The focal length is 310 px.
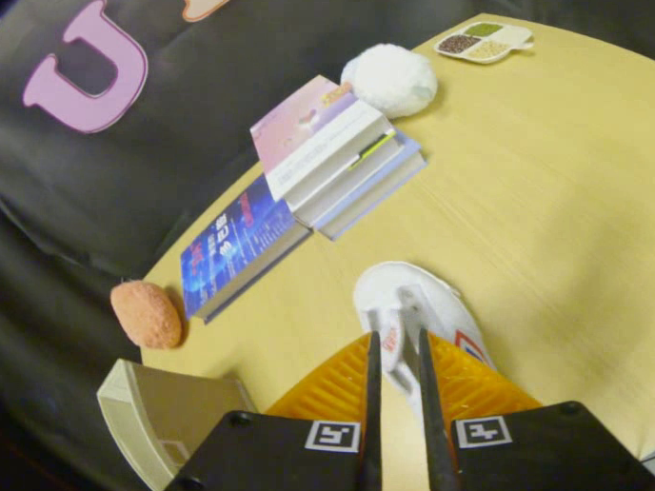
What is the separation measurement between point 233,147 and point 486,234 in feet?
1.97

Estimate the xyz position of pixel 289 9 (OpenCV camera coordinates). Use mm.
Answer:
(-115, -527, 451)

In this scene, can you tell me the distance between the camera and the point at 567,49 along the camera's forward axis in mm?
304

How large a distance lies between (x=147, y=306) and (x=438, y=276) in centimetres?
47.9

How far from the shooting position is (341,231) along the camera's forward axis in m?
0.40

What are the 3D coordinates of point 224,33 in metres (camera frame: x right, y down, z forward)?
(-0.239, -0.458, 0.455)

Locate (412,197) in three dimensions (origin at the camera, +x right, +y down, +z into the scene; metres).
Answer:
(0.102, -0.067, 0.363)

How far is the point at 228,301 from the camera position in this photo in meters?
0.47

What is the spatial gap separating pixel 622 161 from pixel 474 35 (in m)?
0.45

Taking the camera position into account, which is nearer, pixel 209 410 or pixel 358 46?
pixel 209 410

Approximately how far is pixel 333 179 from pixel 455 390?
0.31m

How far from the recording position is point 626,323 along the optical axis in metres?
0.16

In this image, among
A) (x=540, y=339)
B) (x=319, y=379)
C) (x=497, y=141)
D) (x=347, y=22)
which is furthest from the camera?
(x=347, y=22)

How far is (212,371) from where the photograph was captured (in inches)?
16.73

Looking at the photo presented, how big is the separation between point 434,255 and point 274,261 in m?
0.24

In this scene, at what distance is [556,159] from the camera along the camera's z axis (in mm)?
262

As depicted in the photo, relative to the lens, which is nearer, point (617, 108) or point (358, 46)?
point (617, 108)

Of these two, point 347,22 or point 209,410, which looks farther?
point 347,22

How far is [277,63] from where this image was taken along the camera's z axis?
0.54m

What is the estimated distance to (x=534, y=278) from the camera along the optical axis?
0.759 ft

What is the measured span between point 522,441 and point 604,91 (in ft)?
1.55

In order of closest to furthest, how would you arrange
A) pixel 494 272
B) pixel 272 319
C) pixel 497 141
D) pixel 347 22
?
pixel 494 272 < pixel 497 141 < pixel 272 319 < pixel 347 22

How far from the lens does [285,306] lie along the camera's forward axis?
1.320 ft
